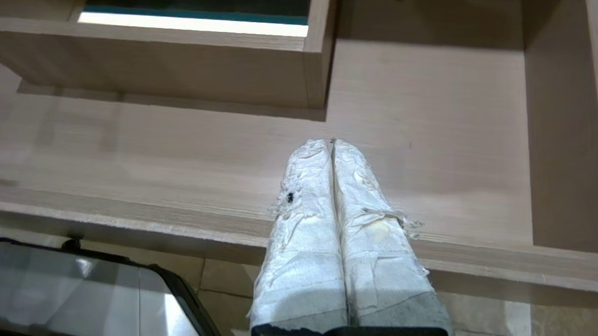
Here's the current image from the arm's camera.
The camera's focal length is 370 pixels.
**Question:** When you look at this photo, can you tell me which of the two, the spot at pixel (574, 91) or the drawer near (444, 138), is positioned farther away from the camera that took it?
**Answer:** The drawer near (444, 138) is more distant.

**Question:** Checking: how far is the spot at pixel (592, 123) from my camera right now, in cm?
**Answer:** Approximately 33.6 cm.

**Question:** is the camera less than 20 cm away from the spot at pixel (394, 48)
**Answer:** No

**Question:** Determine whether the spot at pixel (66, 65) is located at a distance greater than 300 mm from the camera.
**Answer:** Yes

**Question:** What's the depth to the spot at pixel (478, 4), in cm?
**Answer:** That's 50.8 cm.

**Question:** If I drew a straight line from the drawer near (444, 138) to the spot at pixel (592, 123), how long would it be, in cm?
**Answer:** Around 14.3 cm, point to point.

